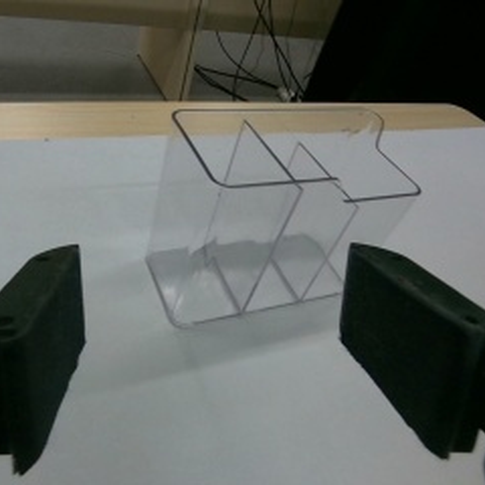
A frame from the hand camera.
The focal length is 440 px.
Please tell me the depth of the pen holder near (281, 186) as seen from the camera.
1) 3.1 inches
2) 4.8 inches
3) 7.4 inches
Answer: 3) 7.4 inches
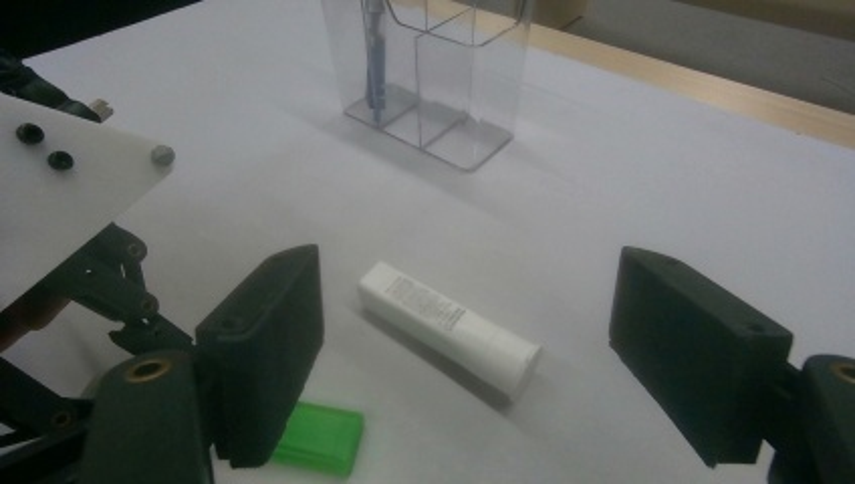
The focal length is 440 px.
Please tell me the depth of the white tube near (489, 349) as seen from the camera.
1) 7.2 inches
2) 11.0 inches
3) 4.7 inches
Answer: 1) 7.2 inches
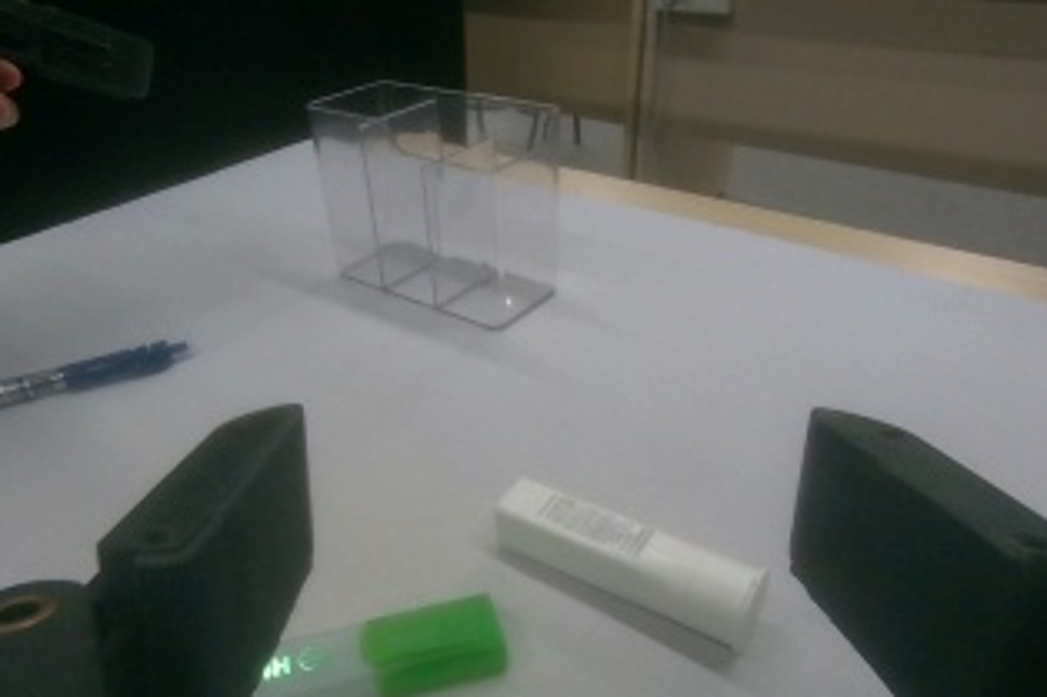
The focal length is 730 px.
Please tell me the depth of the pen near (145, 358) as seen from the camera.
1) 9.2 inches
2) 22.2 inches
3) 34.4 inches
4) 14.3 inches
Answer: 4) 14.3 inches
